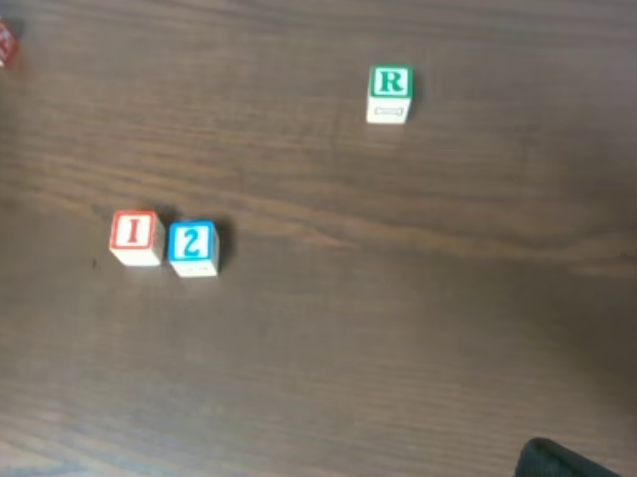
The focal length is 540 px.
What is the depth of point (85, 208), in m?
0.43
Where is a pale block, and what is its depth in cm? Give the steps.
Position in the image: (193, 236)
Endpoints: (193, 221), (193, 276)
Span in the image = 276 - 221 = 55 px
Physical span ~ 3.9 cm
Depth = focal length * physical span / span in the image = 540 * 3.9 / 55 = 38.3 cm
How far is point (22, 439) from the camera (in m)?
0.37
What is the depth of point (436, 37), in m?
0.44
